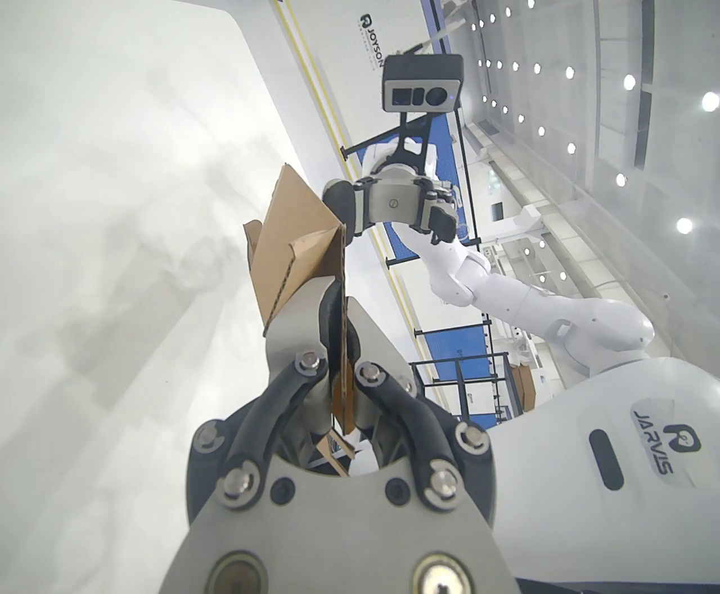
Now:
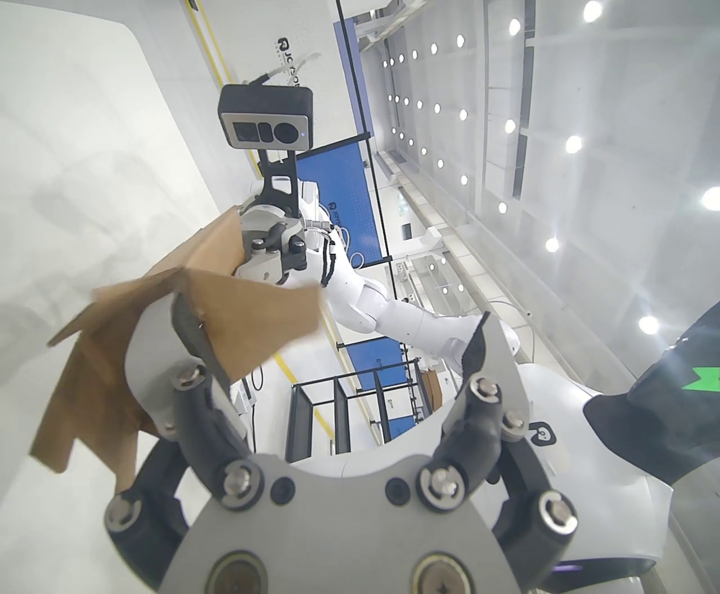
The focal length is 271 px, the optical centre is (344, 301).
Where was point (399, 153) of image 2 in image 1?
[491, 123]
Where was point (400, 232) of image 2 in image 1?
[490, 212]
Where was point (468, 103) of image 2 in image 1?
[575, 59]
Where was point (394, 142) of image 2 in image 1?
[485, 111]
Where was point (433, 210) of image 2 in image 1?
[532, 186]
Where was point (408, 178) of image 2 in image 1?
[501, 150]
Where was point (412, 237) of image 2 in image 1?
[504, 217]
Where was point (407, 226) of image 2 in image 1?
[498, 205]
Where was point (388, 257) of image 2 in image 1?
[476, 240]
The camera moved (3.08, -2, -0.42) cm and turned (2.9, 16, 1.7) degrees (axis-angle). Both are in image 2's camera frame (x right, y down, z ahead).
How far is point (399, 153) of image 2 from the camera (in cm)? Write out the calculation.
Match in image 1: (491, 123)
Lens distortion: too large to triangulate
Depth ≈ 680.6 cm
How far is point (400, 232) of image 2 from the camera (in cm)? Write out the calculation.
Match in image 1: (490, 212)
Lens distortion: small
With the camera's turn undone = (490, 212) rotated by (-2.9, -16, -1.7) degrees = (400, 232)
Disparity in x = 400 - 400 = 0 px, too small to triangulate
Depth ≈ 623.0 cm
